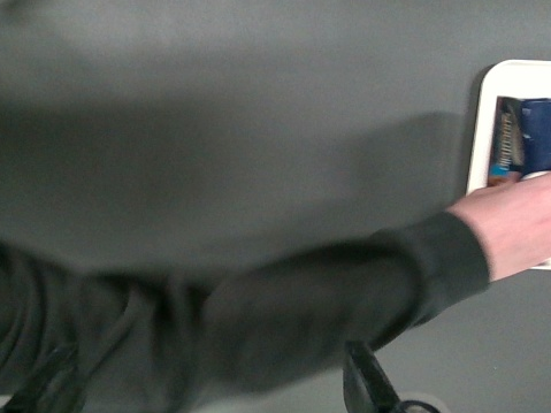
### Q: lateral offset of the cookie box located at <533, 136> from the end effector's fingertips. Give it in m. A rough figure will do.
Right: 0.28 m.

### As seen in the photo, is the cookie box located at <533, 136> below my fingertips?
No.

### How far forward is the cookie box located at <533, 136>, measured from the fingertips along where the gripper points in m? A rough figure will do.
0.25 m.

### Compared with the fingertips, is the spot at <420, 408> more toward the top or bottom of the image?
Bottom.

